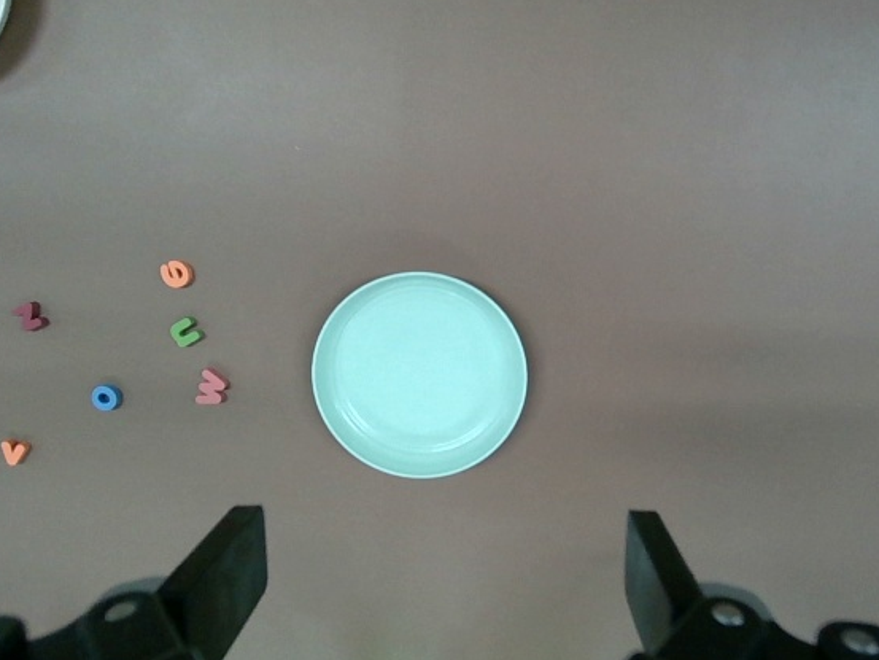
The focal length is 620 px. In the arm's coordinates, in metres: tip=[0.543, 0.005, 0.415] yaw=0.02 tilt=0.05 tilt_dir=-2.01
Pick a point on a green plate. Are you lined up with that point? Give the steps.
Green plate: pixel (418, 376)
Going straight down, the gripper lands at: (485, 295)
Gap right in the picture: about -0.066 m
Gap up in the picture: about -0.081 m
Picture right, in the arm's axes = (cos(yaw), sin(yaw)) = (cos(0.02), sin(0.02)) = (1.000, 0.020)
Picture up, in the arm's axes = (-sin(yaw), cos(yaw)) = (-0.020, 1.000)
Move = gap right * picture right + gap up * picture up = -0.066 * (1.000, 0.020) + (-0.081) * (-0.020, 1.000) = (-0.064, -0.082) m
Goal = tip + move = (0.543, 0.005) + (-0.064, -0.082) = (0.479, -0.077) m
Length of the move = sqrt((-0.064)^2 + (-0.082)^2) = 0.104 m
Lined up (within 0.02 m)? 0.104 >= 0.02, so no
